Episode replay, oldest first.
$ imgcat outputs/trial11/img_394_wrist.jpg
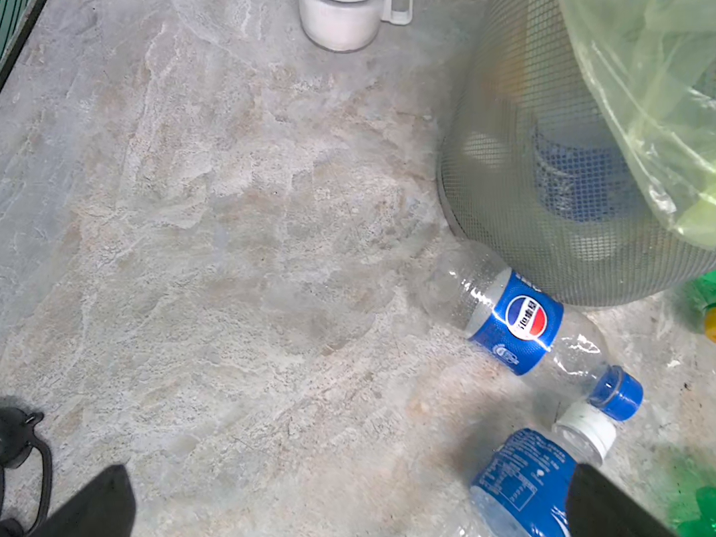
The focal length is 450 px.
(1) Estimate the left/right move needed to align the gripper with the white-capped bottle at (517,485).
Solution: For the white-capped bottle at (517,485): 9.6cm to the right.
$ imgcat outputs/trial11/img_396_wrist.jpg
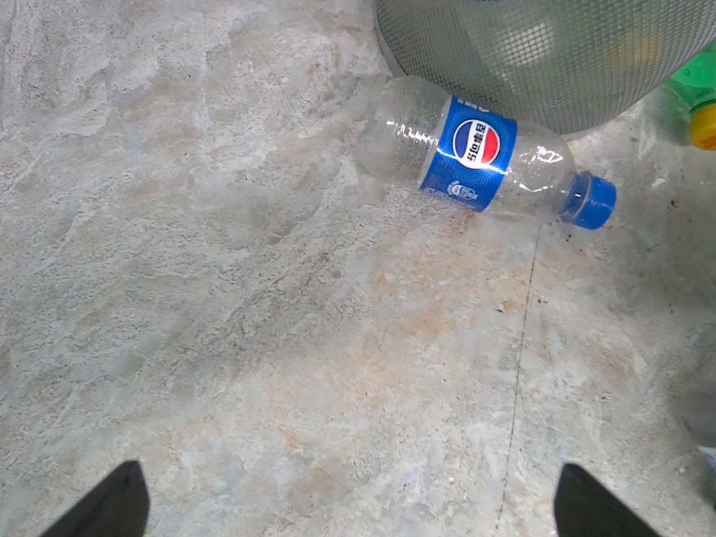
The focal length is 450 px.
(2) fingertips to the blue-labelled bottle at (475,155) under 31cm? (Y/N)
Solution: Y.
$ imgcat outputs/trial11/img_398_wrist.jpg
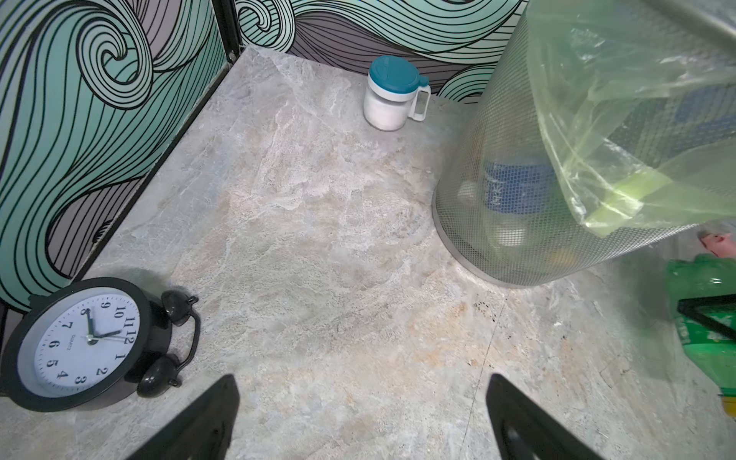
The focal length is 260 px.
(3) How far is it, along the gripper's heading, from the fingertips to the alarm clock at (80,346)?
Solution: Around 10.8cm to go.
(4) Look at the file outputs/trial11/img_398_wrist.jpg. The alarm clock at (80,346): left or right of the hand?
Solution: Pretty sure it's left.
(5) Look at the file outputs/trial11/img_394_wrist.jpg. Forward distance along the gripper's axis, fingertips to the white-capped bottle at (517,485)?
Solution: It's 10.2cm.
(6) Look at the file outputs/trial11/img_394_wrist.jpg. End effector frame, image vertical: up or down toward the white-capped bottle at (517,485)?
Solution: Go down.
